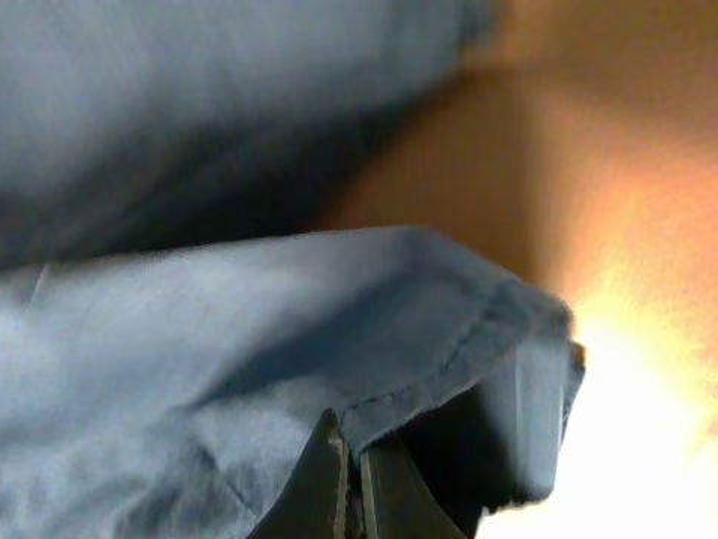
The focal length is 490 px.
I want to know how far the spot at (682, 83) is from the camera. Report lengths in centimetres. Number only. 18.6
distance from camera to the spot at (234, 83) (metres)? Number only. 0.247
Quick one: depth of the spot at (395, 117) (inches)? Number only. 9.1
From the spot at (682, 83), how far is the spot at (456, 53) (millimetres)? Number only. 89
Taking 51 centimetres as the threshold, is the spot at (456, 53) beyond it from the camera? no
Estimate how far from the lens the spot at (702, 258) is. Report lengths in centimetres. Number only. 19.0
